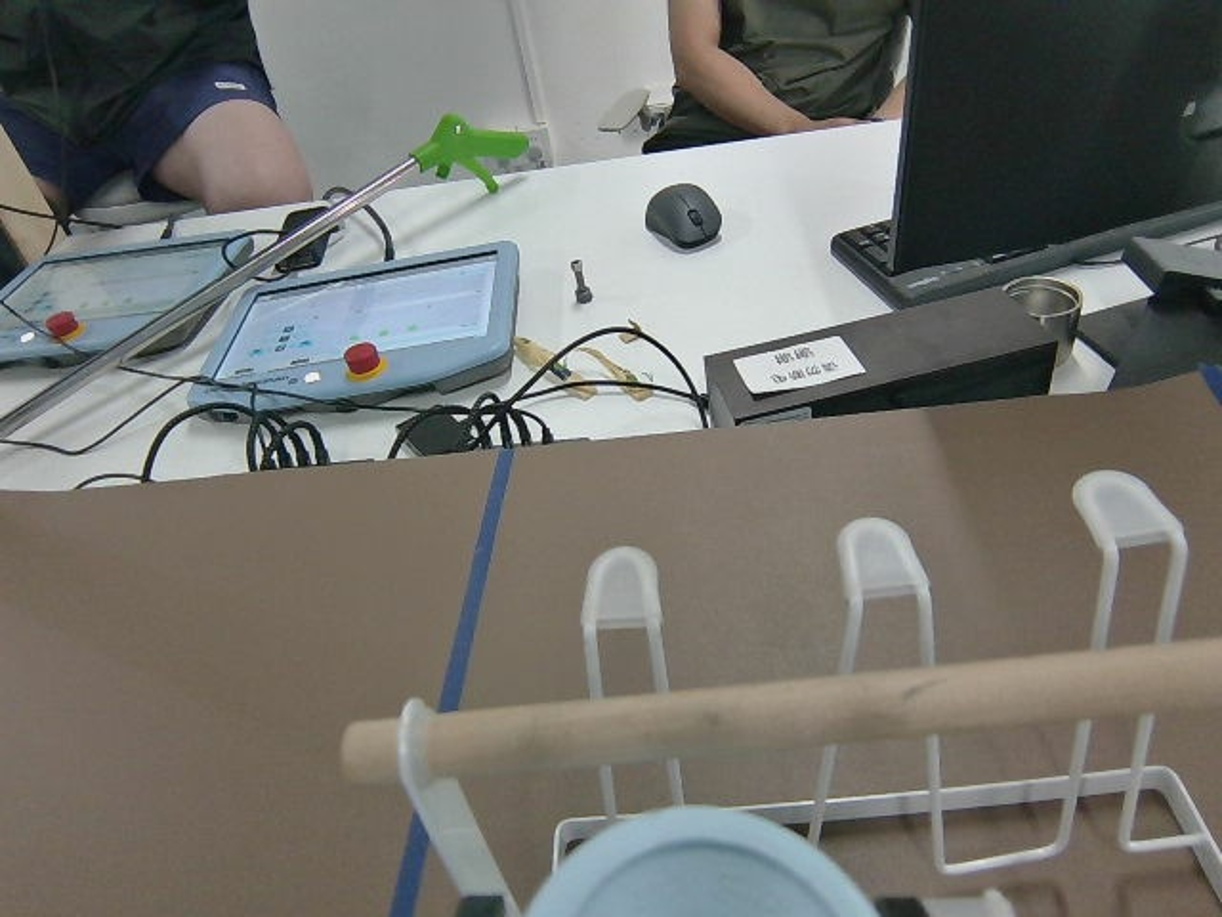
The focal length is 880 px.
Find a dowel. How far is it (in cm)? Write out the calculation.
Pixel: (1156, 677)
Endpoints: (822, 680), (828, 742)
Apparent span = √((828 - 822)² + (742 - 680)²) = 62 px
Physical span ≈ 1.2 cm
Distance = focal length · physical span / apparent span = 880 · 1.2 / 62 = 17.0 cm
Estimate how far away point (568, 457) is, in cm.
52.4
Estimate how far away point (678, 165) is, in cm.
108.1
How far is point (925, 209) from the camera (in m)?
0.532
